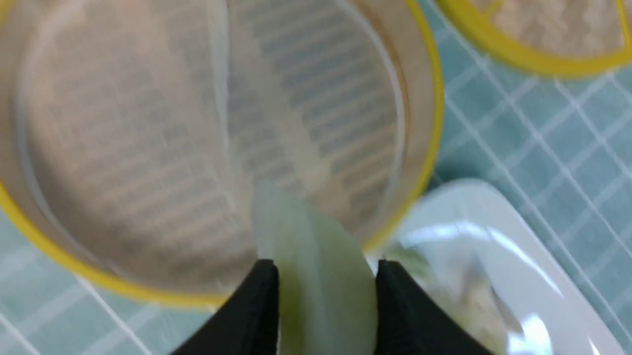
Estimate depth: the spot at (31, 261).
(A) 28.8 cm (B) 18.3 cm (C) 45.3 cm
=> A
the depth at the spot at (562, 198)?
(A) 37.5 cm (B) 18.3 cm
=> A
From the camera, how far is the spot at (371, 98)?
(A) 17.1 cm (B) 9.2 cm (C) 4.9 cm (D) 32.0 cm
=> D
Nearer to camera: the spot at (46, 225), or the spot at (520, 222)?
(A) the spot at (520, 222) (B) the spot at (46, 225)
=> B
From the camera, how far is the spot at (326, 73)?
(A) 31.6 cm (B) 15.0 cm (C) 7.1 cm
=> A
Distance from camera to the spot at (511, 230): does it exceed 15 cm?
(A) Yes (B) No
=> A
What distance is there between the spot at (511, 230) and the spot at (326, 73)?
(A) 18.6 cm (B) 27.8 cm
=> A
